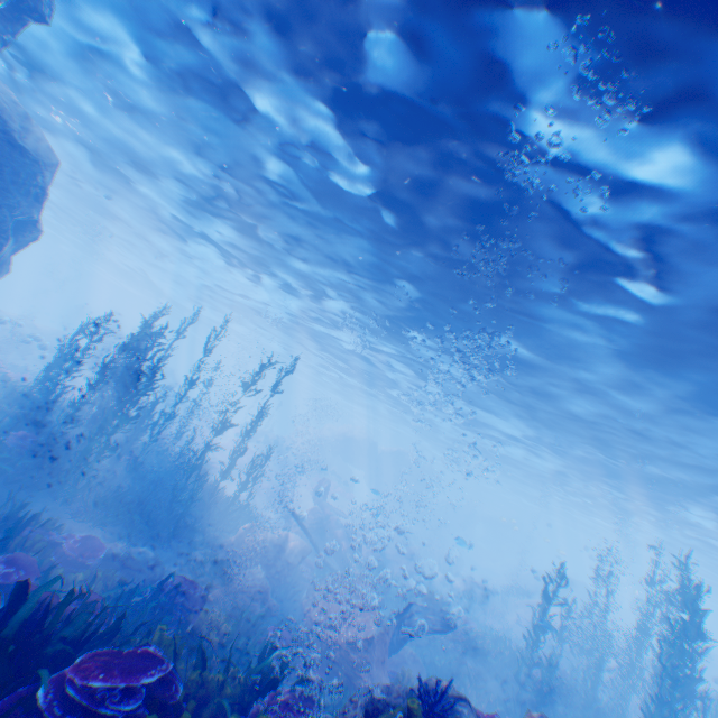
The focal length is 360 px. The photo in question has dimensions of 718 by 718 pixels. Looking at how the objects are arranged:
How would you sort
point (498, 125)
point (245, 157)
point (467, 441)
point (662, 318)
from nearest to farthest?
point (498, 125)
point (662, 318)
point (245, 157)
point (467, 441)

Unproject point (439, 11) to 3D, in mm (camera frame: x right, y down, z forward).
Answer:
(1351, -5848, 6047)

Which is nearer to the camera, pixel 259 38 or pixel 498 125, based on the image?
pixel 498 125

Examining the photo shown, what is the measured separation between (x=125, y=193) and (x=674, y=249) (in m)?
25.8

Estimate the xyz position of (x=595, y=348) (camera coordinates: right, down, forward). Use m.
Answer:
(8.07, -0.36, 12.27)

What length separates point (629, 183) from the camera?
6992 mm

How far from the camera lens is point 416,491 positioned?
43250 mm

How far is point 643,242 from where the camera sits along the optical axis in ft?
26.1

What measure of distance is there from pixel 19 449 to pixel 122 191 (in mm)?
16277

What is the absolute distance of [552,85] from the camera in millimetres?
6195

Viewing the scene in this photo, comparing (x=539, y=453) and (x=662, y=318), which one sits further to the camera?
(x=539, y=453)

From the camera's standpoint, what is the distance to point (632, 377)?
12.7m

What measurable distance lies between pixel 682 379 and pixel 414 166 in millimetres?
10793

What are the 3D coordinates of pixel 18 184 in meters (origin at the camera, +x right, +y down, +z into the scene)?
(-10.94, -5.61, 11.54)

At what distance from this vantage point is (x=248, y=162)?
1248 cm

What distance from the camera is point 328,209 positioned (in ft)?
41.5

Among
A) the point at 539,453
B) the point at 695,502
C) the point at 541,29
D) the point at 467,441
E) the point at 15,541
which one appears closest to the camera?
the point at 541,29

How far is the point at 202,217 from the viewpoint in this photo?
18766mm

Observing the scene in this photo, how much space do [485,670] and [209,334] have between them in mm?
62850

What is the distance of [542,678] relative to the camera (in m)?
12.8

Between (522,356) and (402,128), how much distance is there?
34.5 feet

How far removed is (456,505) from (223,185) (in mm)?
49371

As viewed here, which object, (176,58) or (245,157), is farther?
(245,157)
